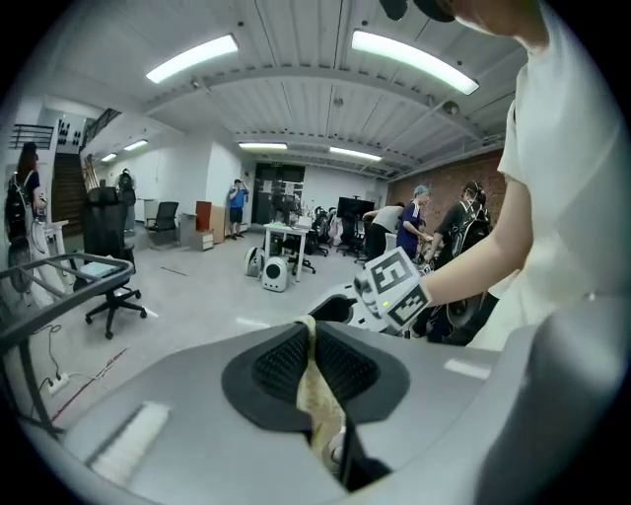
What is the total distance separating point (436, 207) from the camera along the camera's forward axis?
8.325 ft

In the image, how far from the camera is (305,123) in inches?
102.57

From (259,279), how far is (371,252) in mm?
2012

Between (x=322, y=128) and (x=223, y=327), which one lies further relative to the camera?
(x=322, y=128)

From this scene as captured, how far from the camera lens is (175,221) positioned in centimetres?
268.3

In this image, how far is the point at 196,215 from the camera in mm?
2743

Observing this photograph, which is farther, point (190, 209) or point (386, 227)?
point (190, 209)

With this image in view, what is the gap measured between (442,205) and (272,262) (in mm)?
3353

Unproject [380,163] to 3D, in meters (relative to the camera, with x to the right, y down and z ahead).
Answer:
(2.026, -2.509, 3.743)

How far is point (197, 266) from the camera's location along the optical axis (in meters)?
2.009

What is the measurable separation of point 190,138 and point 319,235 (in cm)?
397.9

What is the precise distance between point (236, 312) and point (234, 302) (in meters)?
0.174

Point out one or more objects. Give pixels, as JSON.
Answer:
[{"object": "cloth", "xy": [318, 394]}]

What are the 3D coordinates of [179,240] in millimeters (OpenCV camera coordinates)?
(-2807, -196, 2597)

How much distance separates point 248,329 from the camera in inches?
44.23

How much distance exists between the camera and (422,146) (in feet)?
7.858

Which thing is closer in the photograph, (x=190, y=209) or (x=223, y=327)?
(x=223, y=327)

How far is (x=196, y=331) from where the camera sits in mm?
943
